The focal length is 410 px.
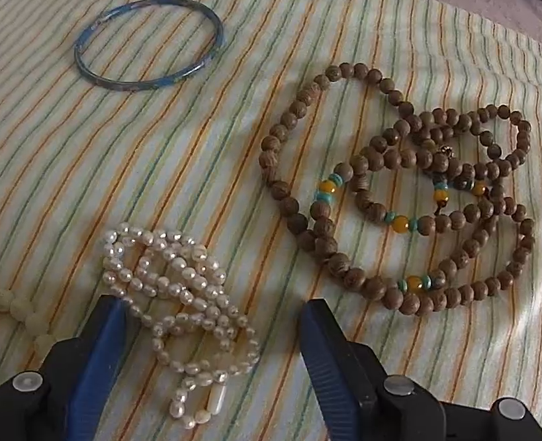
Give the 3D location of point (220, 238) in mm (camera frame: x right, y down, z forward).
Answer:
(-16, 6, 129)

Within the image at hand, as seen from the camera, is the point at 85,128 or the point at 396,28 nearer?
the point at 85,128

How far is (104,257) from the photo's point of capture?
0.121 meters

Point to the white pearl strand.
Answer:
(184, 301)

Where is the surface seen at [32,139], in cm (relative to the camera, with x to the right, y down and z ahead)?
(-9.4, -3.2, 13.9)

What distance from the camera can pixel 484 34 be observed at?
20.3 centimetres

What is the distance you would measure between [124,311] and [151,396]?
2.6 centimetres

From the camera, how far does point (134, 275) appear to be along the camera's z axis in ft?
0.393

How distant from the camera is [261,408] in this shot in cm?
10.8

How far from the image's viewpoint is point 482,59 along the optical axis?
0.623 feet

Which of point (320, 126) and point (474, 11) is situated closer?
point (320, 126)

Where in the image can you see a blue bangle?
[149,48]

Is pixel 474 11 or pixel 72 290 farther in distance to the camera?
pixel 474 11

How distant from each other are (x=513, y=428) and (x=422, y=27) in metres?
0.200

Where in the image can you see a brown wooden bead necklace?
(403, 194)

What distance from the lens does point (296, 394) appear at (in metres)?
0.110

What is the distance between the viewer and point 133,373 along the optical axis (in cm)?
10.8

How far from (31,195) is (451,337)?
15.3 centimetres

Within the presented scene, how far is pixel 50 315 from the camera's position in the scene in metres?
0.111

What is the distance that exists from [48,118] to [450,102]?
6.85 inches
